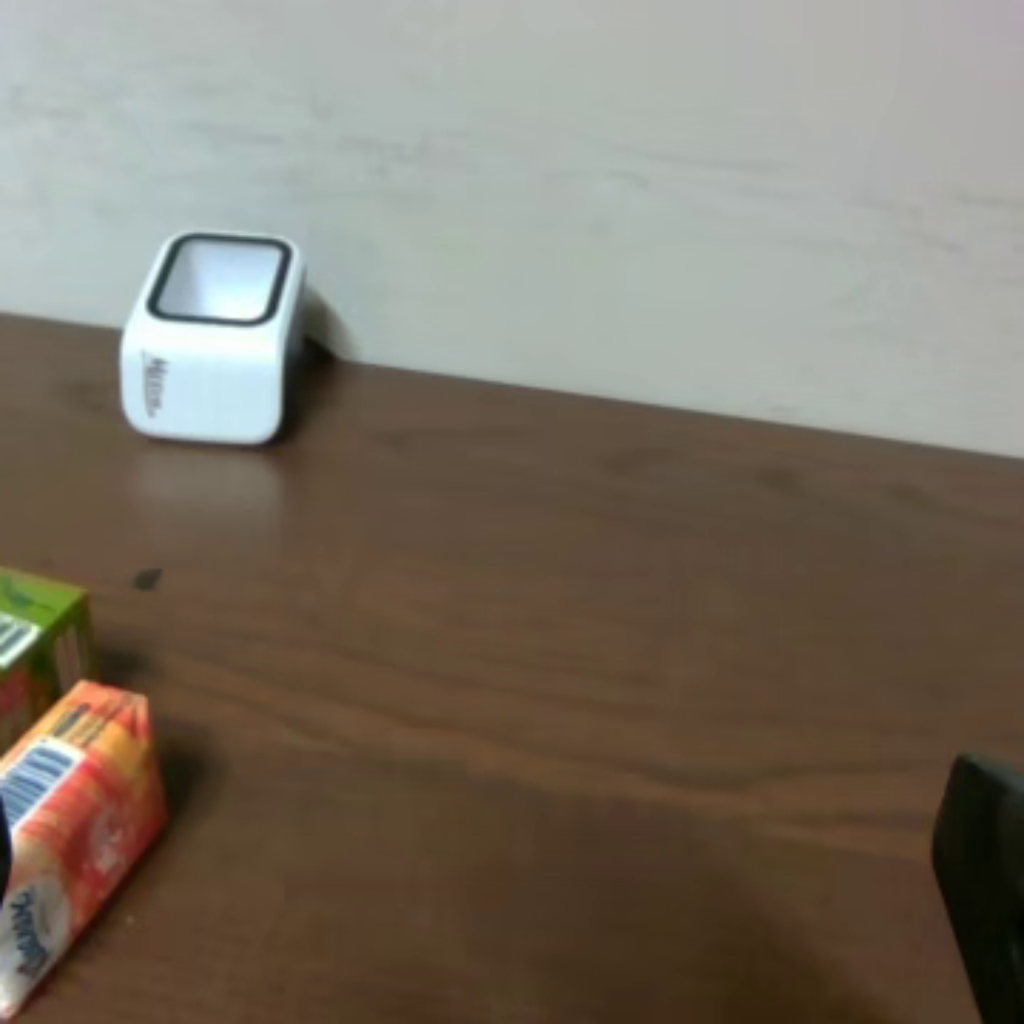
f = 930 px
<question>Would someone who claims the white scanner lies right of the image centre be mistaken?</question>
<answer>Yes.</answer>
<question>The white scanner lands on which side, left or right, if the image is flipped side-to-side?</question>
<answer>Right.</answer>
